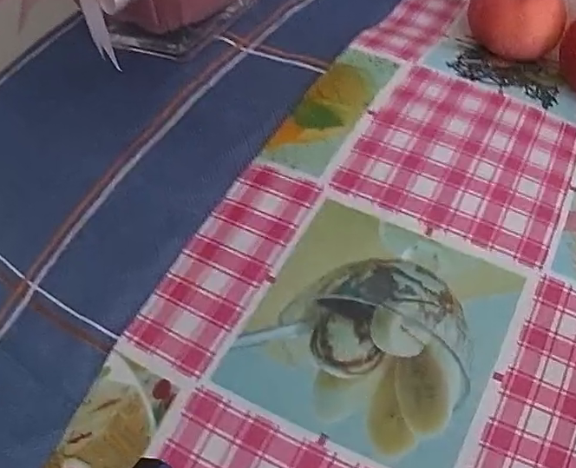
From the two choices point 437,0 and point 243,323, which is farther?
point 437,0

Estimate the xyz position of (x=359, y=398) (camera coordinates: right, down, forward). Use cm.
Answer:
(2.9, 6.8, 21.4)

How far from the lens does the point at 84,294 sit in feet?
0.850

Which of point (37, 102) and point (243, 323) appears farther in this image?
point (37, 102)

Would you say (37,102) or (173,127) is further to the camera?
(37,102)

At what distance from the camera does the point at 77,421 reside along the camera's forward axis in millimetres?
220

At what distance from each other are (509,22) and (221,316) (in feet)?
0.863

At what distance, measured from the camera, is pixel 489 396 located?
0.207 m

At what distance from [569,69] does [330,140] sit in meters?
0.173

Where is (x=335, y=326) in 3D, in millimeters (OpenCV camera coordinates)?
(21, 41, 235)

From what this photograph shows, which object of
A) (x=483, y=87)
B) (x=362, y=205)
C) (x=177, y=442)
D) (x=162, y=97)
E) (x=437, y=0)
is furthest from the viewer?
(x=437, y=0)

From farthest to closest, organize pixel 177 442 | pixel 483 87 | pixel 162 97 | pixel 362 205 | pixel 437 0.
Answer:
1. pixel 437 0
2. pixel 162 97
3. pixel 483 87
4. pixel 362 205
5. pixel 177 442

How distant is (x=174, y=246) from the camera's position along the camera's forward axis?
0.271 meters

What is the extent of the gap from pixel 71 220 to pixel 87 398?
0.108m

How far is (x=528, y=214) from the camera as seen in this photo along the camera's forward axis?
0.256 metres

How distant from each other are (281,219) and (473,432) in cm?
14.0

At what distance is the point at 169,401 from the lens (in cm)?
22.1

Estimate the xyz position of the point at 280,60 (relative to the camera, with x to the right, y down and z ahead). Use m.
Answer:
(-0.009, -0.120, 0.357)

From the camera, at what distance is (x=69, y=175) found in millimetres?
313

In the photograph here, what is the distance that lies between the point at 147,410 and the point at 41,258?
0.115m

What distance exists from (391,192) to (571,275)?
0.334ft

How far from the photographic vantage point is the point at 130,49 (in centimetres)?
38.8

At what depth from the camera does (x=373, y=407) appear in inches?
8.31
